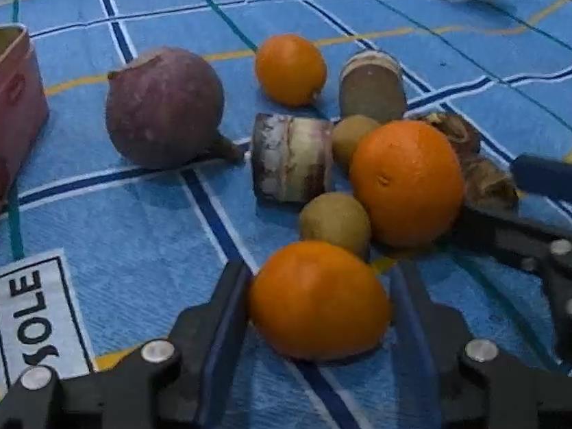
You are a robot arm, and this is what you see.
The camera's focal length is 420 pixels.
Starting from the centre of the picture, which direction leads away from the big orange @ 405,182, right or left?
Answer: Left
If the items were numbered upward starting from the bottom of the picture, which of the small orange @ 320,309 or the big orange @ 405,182 gets the larger number?
Answer: The big orange
